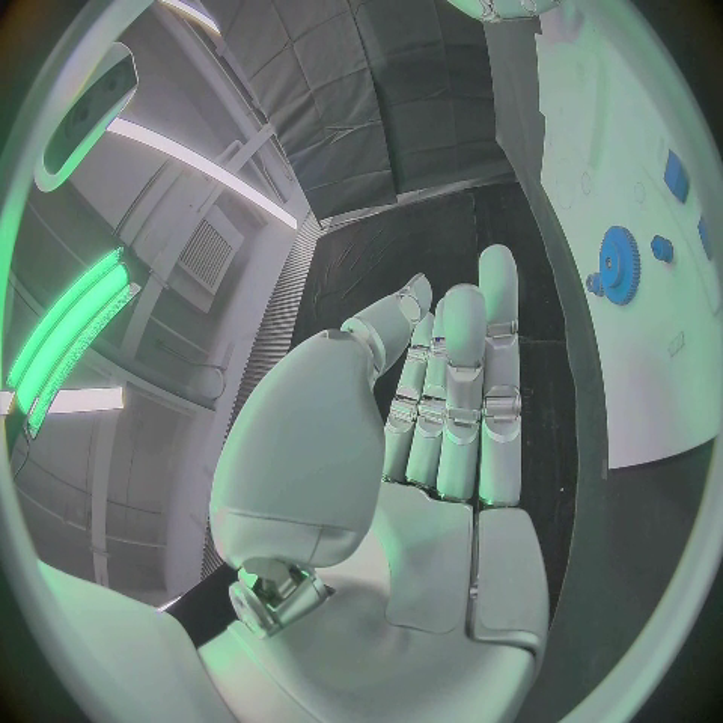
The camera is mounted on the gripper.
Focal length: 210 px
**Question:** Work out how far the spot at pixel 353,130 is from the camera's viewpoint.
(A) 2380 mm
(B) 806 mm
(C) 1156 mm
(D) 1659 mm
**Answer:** (B)

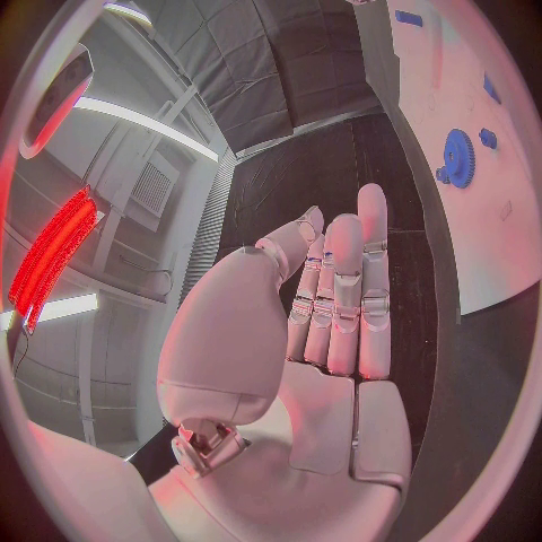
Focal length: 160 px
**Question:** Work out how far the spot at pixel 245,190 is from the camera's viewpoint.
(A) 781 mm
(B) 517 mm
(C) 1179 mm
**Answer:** (C)

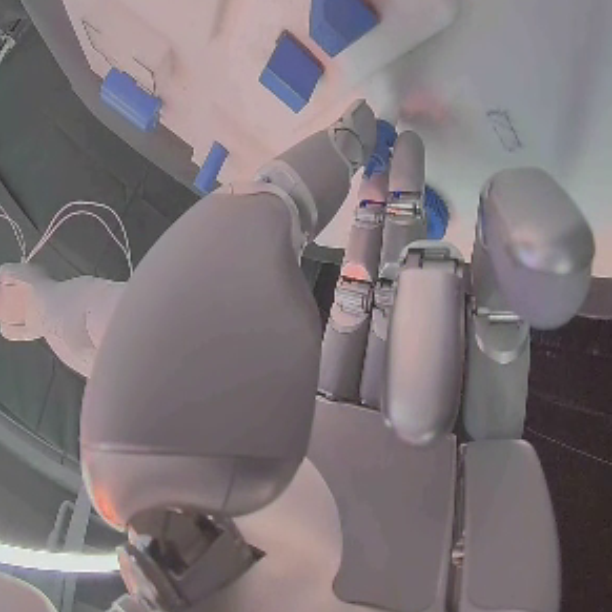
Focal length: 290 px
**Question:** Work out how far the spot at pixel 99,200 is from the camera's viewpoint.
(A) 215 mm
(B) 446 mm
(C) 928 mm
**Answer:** (C)

